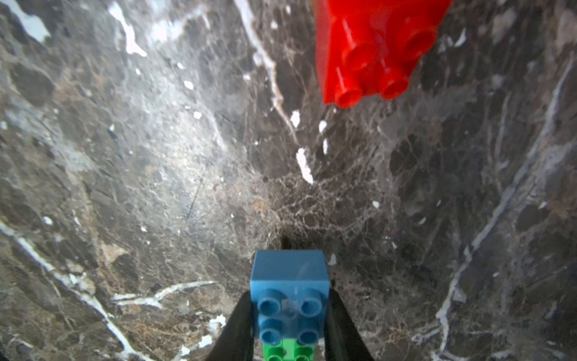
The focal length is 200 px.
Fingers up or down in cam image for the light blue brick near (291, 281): Up.
